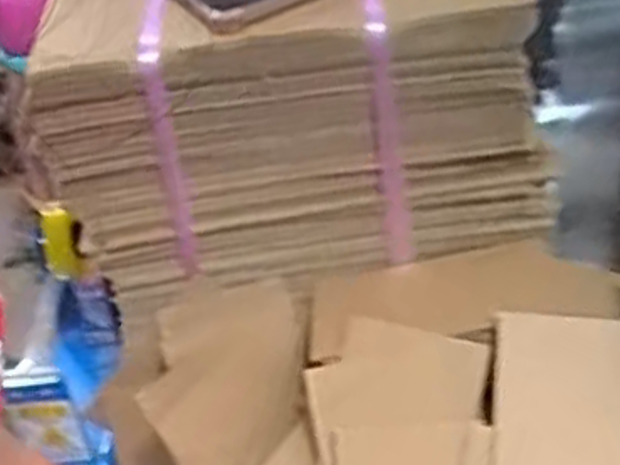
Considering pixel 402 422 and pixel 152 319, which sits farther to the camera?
pixel 152 319

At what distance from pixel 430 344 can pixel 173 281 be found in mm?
173

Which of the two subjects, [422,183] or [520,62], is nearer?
[520,62]

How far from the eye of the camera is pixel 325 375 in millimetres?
560

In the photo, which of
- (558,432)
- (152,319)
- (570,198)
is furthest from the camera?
(570,198)

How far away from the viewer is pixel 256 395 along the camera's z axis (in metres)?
0.61

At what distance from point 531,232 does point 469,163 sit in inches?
2.56

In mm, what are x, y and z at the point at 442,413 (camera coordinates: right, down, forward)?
(73, 100, 538)

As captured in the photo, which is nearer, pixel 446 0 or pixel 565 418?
pixel 565 418

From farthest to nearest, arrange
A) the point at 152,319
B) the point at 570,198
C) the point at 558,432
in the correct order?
the point at 570,198 > the point at 152,319 > the point at 558,432

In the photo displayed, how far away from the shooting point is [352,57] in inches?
21.51

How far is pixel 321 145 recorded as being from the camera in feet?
1.93

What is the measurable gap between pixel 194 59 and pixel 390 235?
16.5 centimetres

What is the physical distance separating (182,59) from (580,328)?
0.27 meters

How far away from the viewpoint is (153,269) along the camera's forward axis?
62.3 centimetres

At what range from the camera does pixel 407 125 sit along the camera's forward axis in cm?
62.3

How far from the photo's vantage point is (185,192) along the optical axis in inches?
22.97

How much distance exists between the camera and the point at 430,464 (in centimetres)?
53.0

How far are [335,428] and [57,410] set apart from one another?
7.34 inches

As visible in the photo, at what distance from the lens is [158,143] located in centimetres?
55.9

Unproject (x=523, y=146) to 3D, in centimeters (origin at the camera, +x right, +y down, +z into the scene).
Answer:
(13.1, -5.2, 60.3)

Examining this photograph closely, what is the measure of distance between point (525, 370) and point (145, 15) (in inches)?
11.69

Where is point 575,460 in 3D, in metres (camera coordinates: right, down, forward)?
(0.142, 0.122, 0.521)
